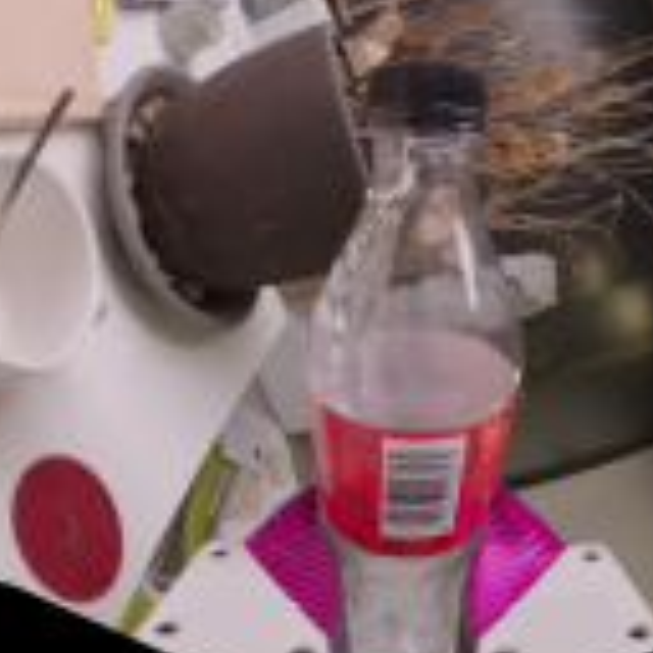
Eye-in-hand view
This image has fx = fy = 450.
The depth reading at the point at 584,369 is 2830 mm.
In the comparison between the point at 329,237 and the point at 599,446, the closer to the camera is the point at 329,237.
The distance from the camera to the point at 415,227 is 81 mm.
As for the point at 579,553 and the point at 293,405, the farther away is the point at 293,405.
